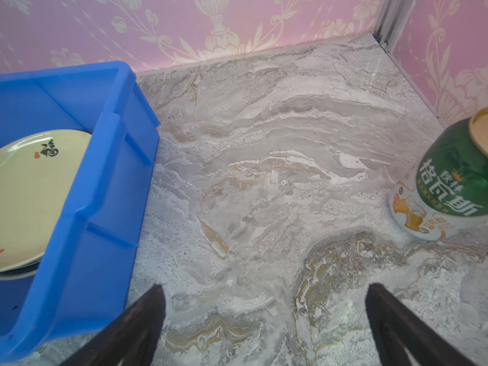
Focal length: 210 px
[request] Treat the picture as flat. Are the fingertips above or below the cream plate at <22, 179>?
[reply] below
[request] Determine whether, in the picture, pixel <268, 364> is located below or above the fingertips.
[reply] below
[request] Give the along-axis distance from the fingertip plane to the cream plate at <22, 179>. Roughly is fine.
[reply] about 15 centimetres
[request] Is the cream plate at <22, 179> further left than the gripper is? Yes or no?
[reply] yes
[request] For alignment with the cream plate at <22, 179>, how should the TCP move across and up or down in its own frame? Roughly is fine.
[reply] left: 28 centimetres / down: 2 centimetres
